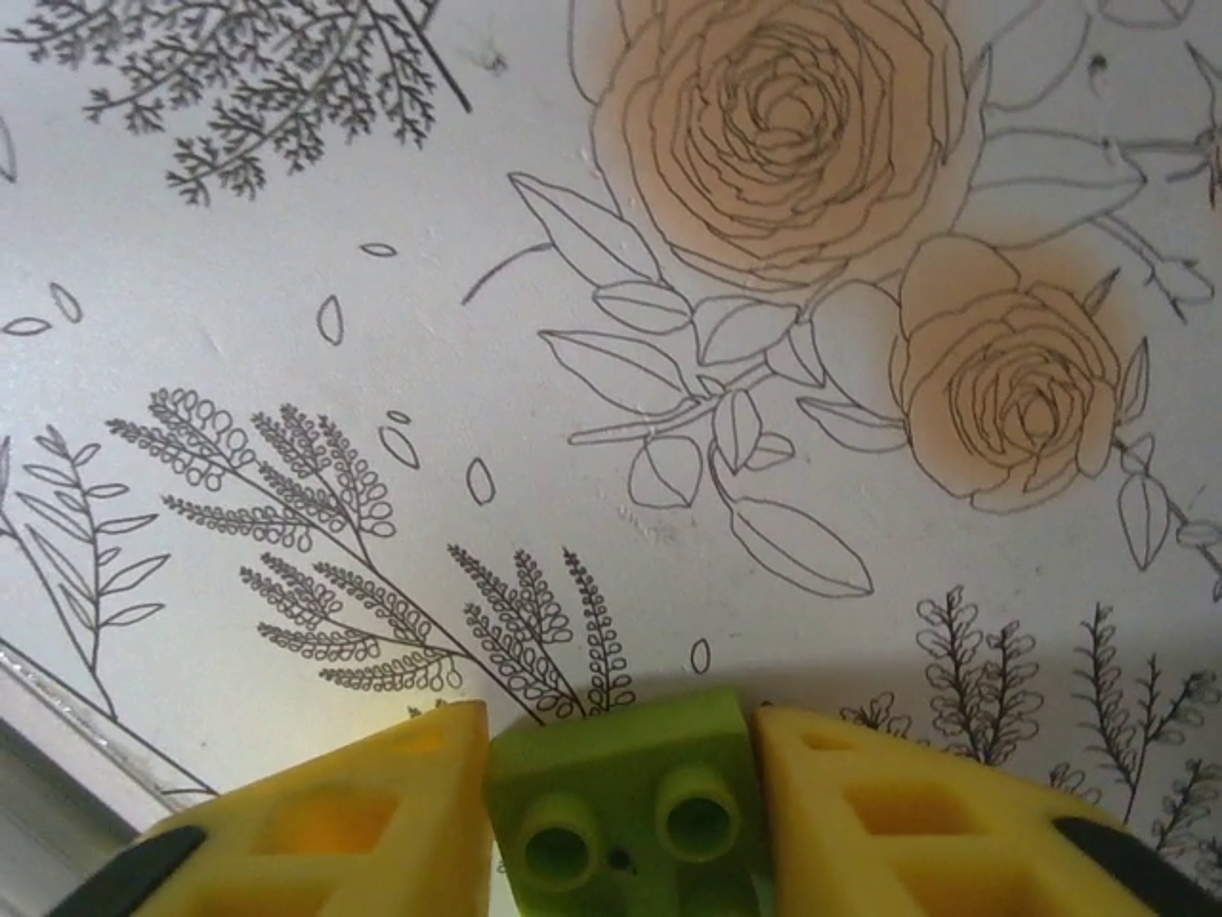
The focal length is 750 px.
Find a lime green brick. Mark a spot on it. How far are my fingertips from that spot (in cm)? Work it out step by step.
Where the fingertips would meet: pixel (626, 742), depth ≈ 9.3 cm
Lime green brick: pixel (617, 788), depth ≈ 8.4 cm
Ahead = object depth − fingertip depth = 8.4 − 9.3 = -0.9 cm
Right of the fingertips ≈ -0.1 cm
Down from the fingertips ≈ 0.2 cm
Distance = √(ahead² + right² + down²) = √((-0.9)² + (-0.1)² + 0.2²) = 0.9 cm
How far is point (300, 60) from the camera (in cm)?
7.8
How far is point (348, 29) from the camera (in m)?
0.078
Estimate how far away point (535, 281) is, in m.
0.083
